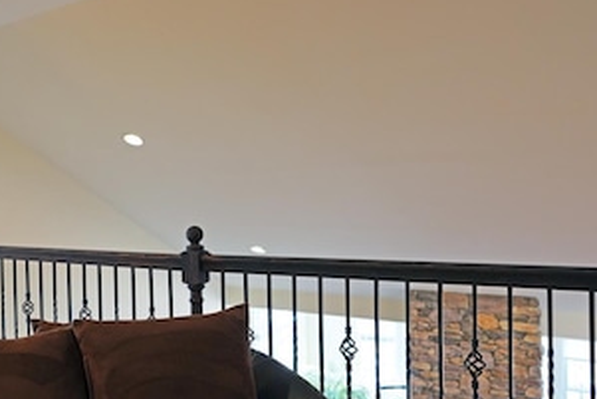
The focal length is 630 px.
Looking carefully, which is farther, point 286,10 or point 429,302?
point 429,302

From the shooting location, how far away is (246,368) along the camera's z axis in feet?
5.37

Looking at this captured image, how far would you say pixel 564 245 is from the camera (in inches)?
213

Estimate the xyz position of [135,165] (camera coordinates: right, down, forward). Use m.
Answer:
(-1.53, -0.32, 5.66)

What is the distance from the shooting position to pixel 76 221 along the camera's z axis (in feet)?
20.1

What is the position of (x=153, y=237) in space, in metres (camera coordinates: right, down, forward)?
(-1.72, 0.44, 7.19)

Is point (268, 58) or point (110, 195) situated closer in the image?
point (268, 58)

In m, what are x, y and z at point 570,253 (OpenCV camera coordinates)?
(2.14, 0.44, 5.52)

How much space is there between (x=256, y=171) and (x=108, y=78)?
1.49 metres

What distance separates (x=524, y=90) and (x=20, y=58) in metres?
3.38

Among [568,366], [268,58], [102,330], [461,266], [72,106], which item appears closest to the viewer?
[102,330]

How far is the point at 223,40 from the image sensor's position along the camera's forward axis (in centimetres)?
383

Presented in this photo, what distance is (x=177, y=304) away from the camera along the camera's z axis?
745 centimetres

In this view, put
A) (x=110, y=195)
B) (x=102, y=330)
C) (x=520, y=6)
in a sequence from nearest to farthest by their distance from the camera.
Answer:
(x=102, y=330)
(x=520, y=6)
(x=110, y=195)

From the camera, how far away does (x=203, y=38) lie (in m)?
3.84

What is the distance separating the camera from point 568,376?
1037cm

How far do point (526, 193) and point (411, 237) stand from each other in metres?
1.24

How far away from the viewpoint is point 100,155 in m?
5.62

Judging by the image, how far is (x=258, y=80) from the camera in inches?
164

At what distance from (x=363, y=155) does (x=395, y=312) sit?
127 inches

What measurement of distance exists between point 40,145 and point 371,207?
310 cm

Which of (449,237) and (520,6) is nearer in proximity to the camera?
(520,6)

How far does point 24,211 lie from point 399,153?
3405 millimetres
